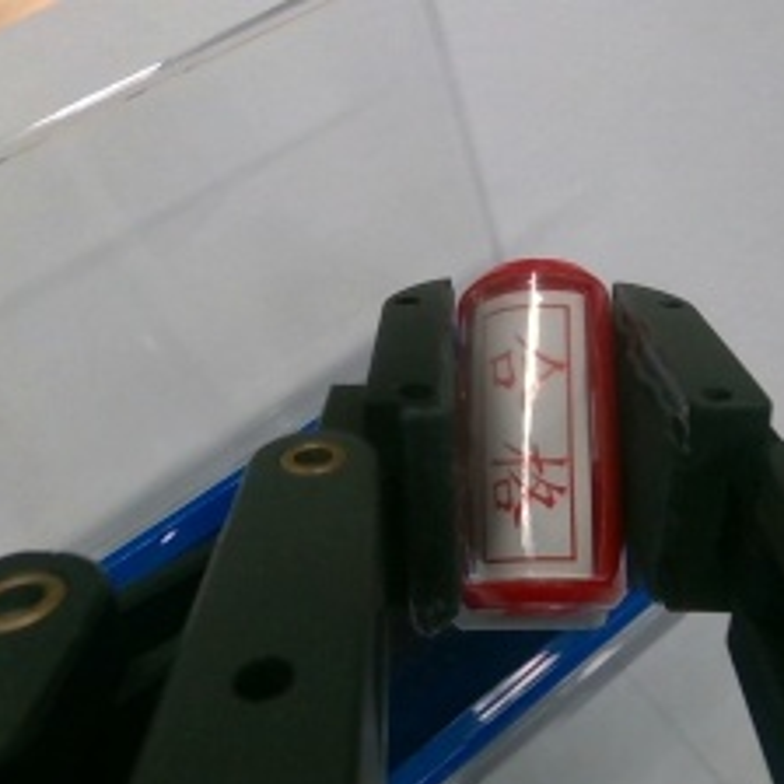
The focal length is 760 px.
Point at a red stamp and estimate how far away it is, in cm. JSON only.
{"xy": [533, 449], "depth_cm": 10.1}
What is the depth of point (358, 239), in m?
0.228
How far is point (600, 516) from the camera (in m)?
0.101
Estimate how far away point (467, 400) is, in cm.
10.6
